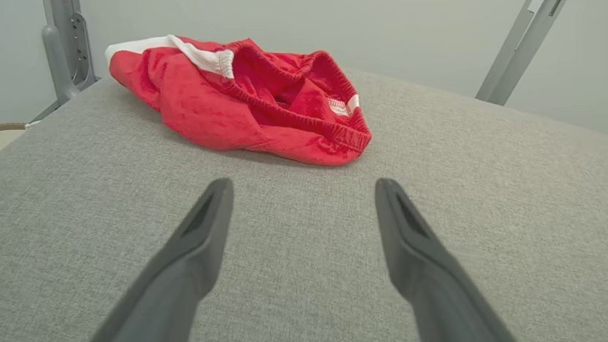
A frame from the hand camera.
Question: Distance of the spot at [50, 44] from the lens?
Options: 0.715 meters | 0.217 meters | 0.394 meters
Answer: 0.715 meters

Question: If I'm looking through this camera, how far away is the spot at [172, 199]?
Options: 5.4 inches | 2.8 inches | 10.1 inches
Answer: 10.1 inches

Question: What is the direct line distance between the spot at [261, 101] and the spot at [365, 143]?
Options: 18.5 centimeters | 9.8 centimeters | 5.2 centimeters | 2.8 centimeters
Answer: 9.8 centimeters

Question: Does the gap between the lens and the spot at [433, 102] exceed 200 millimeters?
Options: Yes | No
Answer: Yes

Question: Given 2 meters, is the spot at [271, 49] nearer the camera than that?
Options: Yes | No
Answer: Yes

